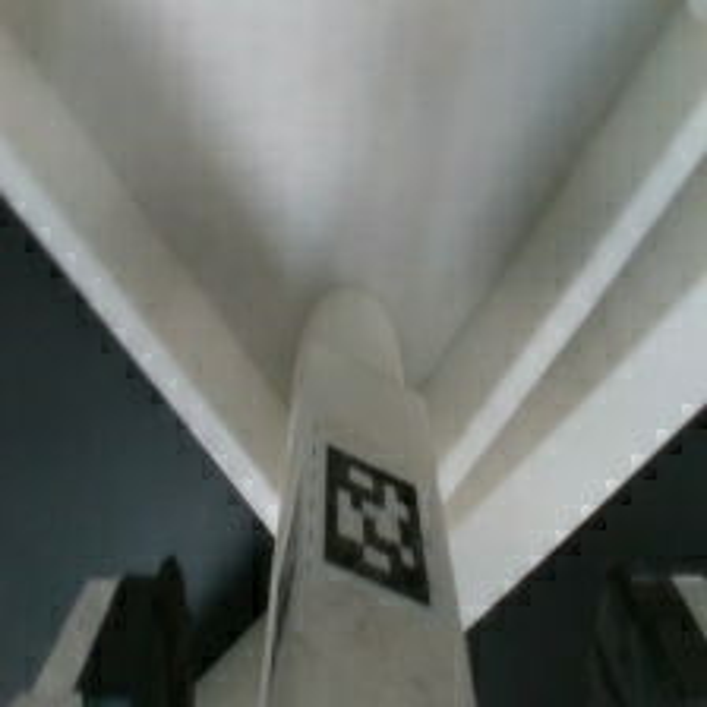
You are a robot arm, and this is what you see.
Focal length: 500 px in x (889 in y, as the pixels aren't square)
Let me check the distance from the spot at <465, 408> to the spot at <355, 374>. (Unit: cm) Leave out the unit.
3.7
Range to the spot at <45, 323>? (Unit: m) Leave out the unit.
0.151
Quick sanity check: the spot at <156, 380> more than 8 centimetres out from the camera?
Yes
